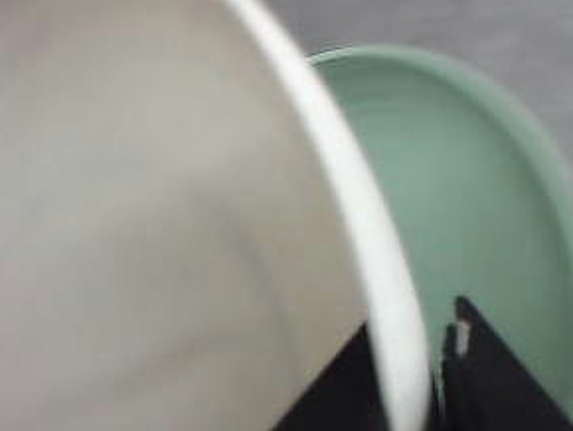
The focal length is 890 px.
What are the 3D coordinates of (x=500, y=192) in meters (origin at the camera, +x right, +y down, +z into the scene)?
(0.076, -0.007, 0.315)

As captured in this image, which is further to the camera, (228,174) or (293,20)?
(293,20)

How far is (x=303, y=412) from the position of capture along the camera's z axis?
3.78 inches

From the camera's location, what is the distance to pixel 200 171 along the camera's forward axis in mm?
169

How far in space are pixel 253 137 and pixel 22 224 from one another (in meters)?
0.069

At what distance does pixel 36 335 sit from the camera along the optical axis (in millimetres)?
201

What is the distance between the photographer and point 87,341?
0.636 ft

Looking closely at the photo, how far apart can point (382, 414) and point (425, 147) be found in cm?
24.9

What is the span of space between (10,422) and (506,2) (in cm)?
64.3

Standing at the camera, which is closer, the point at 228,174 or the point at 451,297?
the point at 228,174

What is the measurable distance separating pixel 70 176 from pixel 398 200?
0.585ft

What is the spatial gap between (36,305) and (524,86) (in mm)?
532

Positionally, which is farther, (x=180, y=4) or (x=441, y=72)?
(x=441, y=72)

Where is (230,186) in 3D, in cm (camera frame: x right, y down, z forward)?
(-1.0, -0.5, 16.4)

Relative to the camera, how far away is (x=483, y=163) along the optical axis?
0.318m

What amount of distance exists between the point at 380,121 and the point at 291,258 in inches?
7.78

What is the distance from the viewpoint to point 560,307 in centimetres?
29.4

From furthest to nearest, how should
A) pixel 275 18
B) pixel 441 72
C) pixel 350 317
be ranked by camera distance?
1. pixel 275 18
2. pixel 441 72
3. pixel 350 317

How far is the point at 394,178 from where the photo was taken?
1.143 ft

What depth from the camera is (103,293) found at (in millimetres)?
191

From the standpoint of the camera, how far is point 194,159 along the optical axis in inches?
6.65

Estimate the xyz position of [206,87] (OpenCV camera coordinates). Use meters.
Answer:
(-0.014, -0.023, 0.161)

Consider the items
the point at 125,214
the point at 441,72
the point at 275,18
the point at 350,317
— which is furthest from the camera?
the point at 275,18
